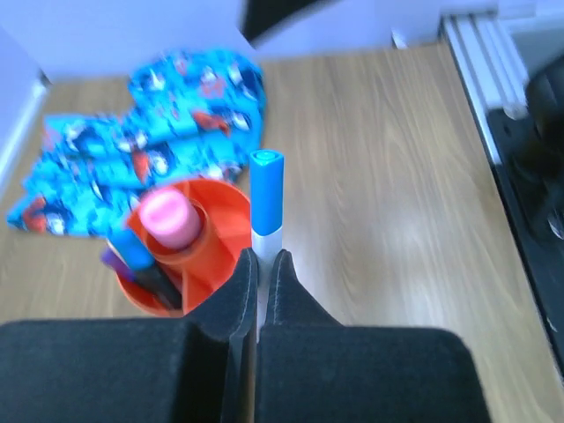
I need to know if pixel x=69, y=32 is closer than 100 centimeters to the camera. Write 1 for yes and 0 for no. 1
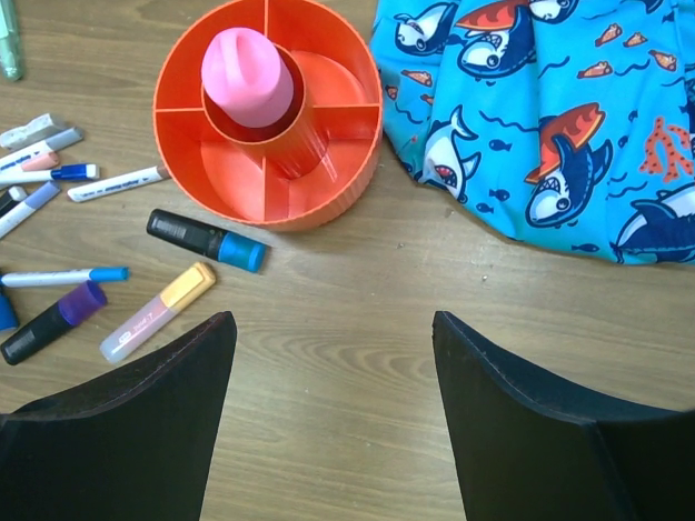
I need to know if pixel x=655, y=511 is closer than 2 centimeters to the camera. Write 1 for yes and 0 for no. 0
